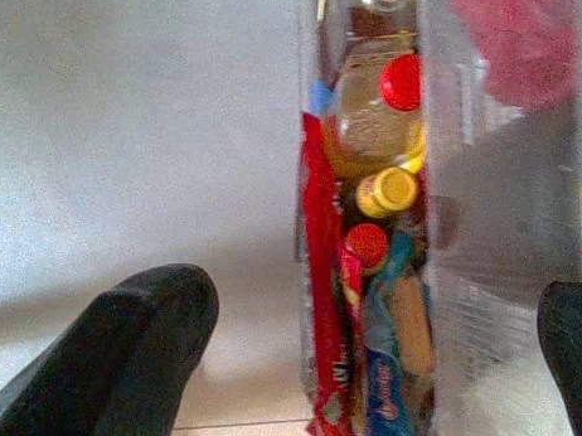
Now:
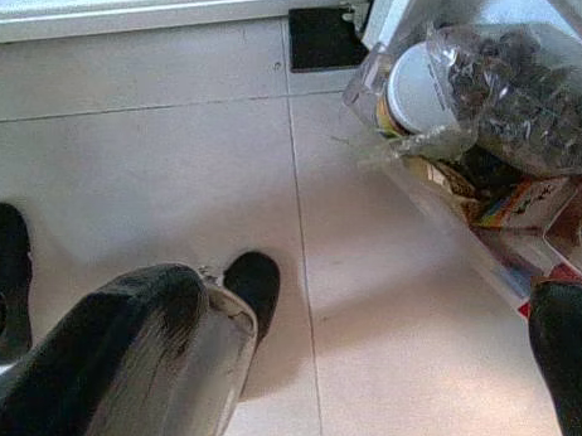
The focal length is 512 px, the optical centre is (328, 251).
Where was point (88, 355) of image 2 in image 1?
on the gripper
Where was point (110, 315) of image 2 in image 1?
on the gripper
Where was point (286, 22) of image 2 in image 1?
out of view
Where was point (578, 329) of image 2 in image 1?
on the gripper
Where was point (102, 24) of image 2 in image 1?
out of view
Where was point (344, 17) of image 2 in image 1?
out of view
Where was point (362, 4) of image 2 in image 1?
out of view
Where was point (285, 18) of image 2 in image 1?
out of view
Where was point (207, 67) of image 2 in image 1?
out of view
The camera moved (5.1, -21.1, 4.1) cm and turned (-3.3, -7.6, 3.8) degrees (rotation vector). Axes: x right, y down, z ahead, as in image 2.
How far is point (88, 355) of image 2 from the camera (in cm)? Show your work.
In image 1: it moves with the camera, so can't triangulate
Depth by eye ≈ 6.5 cm
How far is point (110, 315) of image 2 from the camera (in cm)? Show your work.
In image 1: it moves with the camera, so can't triangulate
Depth by eye ≈ 7.2 cm
